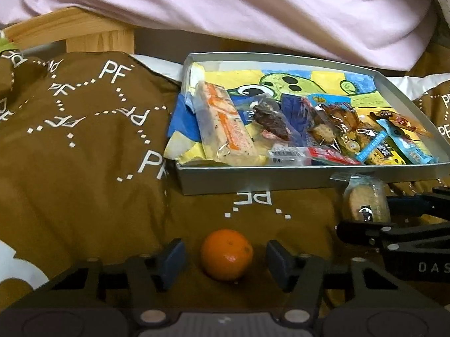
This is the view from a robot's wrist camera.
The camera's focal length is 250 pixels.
pixel of the tray = x=256, y=181
small orange pixel = x=227, y=259
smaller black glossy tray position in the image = can't see any smaller black glossy tray
